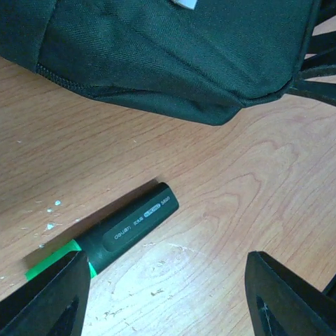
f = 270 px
Q: how much further forward from the gripper tips to the black cap at (127,227)
Use m.
A: 0.074 m
Q: Would you say the bag at (169,50) is less than 0.04 m from the gripper's fingertips? Answer yes or no.
A: no
Q: Tell me which way, left or right, the TCP should go for the black cap at (127,227).
A: left
